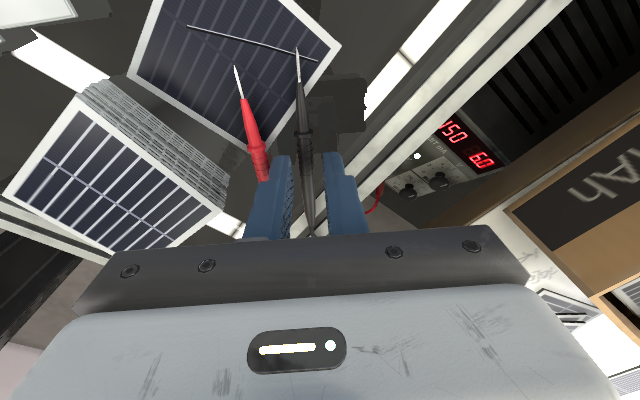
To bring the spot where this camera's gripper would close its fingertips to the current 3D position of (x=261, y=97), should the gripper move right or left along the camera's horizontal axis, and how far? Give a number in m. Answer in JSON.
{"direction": "left", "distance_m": 0.025}

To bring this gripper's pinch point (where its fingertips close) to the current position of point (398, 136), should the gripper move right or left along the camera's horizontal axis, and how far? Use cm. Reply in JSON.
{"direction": "right", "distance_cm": 5.7}

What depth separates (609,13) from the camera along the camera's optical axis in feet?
0.618

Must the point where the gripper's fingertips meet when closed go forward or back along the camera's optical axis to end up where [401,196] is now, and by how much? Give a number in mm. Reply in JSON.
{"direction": "forward", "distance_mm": 156}

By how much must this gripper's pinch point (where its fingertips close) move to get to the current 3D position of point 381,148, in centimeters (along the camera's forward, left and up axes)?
(0.6, -4.6, 1.3)

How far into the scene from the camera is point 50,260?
69.3 cm

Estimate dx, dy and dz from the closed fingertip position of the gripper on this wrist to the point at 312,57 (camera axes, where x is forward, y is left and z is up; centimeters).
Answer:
(-2.6, -0.4, 5.4)

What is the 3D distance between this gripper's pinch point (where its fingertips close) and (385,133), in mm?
52

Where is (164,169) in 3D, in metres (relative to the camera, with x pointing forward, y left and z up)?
(0.134, 0.078, 0.015)

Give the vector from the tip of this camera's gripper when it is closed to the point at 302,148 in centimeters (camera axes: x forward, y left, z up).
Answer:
(-0.5, 0.3, 1.1)

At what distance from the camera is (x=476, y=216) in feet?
0.553

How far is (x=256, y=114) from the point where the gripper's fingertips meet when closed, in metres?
0.042

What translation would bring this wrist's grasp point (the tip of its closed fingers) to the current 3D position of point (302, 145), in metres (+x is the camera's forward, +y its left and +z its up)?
(-0.006, 0.003, 0.013)

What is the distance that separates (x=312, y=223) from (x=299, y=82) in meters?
0.095

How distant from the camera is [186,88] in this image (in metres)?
0.143

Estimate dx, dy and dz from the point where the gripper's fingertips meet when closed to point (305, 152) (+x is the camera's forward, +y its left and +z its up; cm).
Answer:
(-0.4, 0.1, 0.9)

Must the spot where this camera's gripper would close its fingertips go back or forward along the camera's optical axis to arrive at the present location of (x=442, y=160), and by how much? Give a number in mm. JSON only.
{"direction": "forward", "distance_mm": 110}

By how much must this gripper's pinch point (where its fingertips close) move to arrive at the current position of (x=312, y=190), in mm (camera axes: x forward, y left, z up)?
(13, -3, -13)
